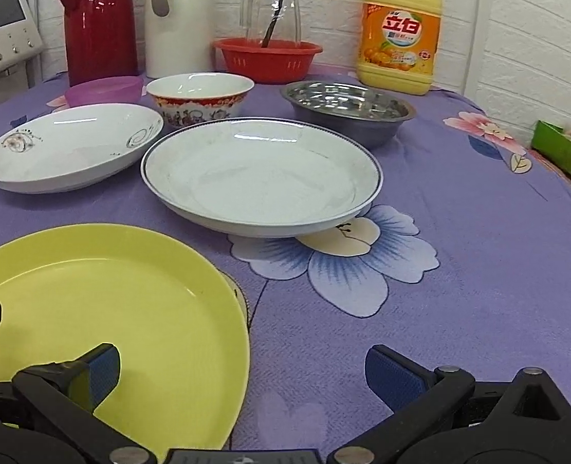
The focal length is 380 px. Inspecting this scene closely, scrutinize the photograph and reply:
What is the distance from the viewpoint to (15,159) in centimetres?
30.3

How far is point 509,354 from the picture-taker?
0.584 ft

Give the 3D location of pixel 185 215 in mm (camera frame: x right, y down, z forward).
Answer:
(-58, -10, 221)

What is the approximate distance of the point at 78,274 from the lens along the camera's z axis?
19.7cm

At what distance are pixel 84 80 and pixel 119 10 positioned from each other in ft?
0.473

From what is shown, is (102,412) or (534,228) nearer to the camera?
(102,412)

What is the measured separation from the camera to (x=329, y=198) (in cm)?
28.4

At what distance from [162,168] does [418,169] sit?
0.239 meters

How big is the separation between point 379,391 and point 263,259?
125 mm

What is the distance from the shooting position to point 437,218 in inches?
11.29

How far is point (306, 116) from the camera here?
0.362 metres

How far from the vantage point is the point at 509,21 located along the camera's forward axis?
2.100ft

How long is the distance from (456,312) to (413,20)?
570 millimetres

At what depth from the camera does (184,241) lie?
23.7cm

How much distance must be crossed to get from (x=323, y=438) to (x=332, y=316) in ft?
0.228

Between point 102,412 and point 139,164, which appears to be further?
point 139,164

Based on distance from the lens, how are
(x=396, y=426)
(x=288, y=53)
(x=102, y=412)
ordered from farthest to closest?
1. (x=288, y=53)
2. (x=102, y=412)
3. (x=396, y=426)

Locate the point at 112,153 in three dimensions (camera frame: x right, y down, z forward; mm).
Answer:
(-159, -75, 326)

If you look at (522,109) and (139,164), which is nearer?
(139,164)

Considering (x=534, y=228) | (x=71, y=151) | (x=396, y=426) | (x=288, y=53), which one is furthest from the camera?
(x=288, y=53)

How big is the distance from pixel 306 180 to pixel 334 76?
1.477ft

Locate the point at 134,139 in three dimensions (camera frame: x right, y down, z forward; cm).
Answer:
(-14.4, -9.1, 34.4)

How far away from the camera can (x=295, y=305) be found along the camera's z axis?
0.201m
